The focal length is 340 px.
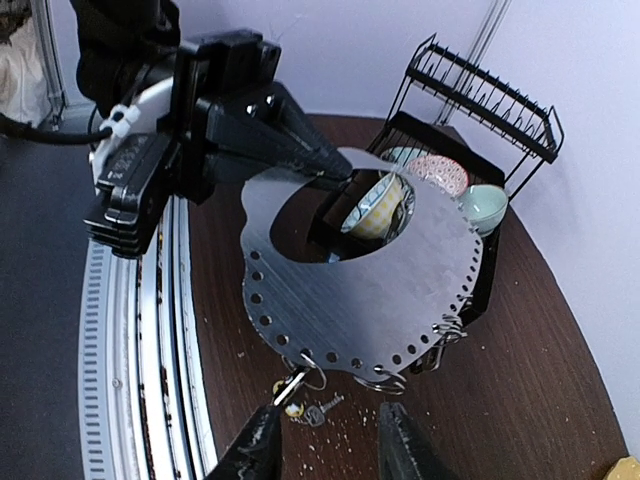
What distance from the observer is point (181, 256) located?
1.495 ft

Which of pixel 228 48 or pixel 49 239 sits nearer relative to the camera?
pixel 228 48

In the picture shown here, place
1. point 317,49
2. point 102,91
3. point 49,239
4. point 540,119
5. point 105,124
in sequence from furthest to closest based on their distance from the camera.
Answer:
1. point 317,49
2. point 540,119
3. point 49,239
4. point 102,91
5. point 105,124

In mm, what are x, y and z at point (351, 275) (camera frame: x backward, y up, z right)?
(-143, -16, 11)

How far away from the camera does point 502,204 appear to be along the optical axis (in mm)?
518

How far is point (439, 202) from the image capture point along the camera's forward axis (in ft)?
0.681

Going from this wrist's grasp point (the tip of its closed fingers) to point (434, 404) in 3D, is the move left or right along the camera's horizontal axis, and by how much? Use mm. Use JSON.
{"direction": "right", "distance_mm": 148}

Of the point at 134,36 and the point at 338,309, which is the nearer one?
the point at 338,309

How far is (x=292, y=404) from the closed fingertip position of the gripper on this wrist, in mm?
315

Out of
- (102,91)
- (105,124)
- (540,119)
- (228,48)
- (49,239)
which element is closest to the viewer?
(105,124)

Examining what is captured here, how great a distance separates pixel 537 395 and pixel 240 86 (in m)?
0.592

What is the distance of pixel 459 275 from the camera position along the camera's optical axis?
6.63 inches

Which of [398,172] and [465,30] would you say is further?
[465,30]

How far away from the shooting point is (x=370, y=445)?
359 millimetres

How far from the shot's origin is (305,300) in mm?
127

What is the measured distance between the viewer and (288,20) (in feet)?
2.013

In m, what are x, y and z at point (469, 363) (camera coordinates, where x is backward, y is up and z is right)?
(-0.458, -0.190, 0.219)

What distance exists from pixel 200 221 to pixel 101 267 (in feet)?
0.551

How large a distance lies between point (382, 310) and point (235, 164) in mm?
106

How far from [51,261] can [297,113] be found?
1.450ft

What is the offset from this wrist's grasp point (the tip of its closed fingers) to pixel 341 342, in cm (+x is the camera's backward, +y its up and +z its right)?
(-2.8, 1.6, 0.5)

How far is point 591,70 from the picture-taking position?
0.478m

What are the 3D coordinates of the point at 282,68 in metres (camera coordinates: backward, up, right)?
(-0.707, 0.384, -0.095)

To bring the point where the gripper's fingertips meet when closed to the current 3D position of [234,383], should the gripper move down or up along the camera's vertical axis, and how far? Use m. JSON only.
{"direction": "down", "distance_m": 0.120}

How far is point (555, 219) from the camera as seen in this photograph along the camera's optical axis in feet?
2.032

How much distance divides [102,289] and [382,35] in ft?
2.482

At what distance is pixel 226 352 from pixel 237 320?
0.046 meters
